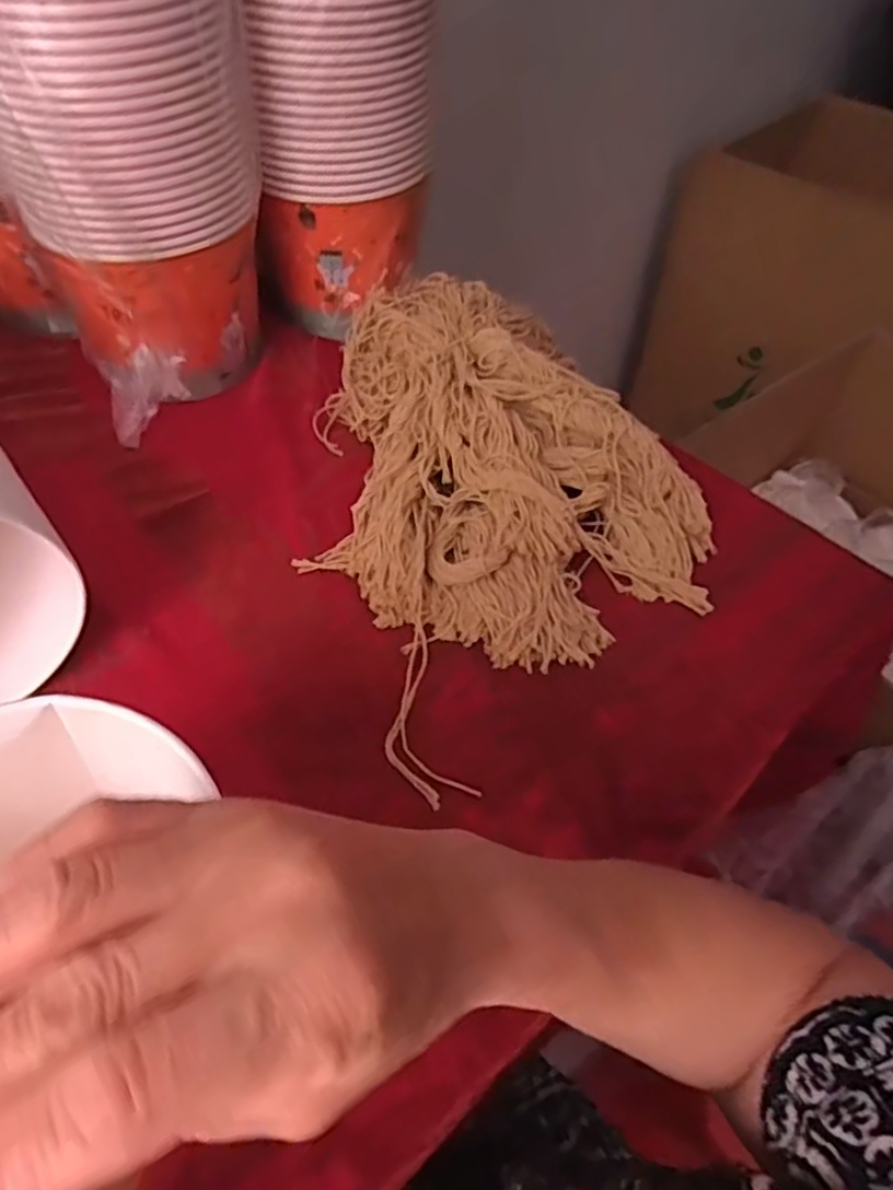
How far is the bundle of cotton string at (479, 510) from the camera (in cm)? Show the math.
Edges: (354, 317), (613, 642)
Real size ~ 29.5 cm
Apparent size = sqrt((613 - 354)**2 + (642 - 317)**2) = 416 px
Focal length ~ 730 px
Depth = focal length * real size / apparent size = 730 * 29.5 / 416 = 51.8 cm
